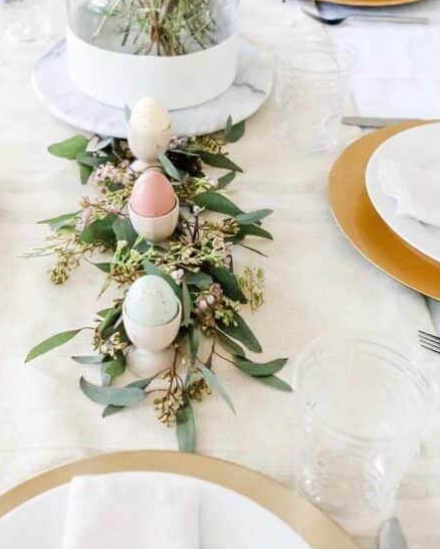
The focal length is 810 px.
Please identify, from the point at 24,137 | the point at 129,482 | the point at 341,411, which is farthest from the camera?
the point at 24,137

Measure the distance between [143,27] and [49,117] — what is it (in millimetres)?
174

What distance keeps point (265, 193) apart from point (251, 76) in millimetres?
230

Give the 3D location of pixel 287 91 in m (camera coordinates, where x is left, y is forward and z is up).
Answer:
(-0.08, 0.97, 0.22)

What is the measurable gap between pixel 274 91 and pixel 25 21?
399 millimetres

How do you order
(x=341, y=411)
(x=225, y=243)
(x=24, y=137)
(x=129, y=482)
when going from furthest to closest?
(x=24, y=137) → (x=225, y=243) → (x=341, y=411) → (x=129, y=482)

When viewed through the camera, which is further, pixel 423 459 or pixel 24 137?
pixel 24 137

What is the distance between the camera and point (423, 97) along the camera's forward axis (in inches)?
43.6

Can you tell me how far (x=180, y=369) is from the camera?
0.71m

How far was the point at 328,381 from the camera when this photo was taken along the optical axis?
683 mm

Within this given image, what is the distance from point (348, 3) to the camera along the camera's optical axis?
128 cm

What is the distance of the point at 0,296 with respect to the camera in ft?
2.55

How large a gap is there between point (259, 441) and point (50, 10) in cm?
85

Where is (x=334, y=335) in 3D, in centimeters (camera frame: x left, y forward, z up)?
(-9, 66, -5)

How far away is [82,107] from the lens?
1.00 metres

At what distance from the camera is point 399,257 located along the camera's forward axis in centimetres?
83

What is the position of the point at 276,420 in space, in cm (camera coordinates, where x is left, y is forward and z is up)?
(-4, 68, -12)

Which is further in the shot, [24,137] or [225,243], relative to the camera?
[24,137]

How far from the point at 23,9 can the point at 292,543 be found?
895 millimetres

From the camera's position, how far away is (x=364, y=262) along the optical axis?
0.84 meters

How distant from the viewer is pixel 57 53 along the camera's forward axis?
1104 mm

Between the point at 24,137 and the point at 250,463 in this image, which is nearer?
the point at 250,463

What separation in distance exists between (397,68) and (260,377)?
631 mm
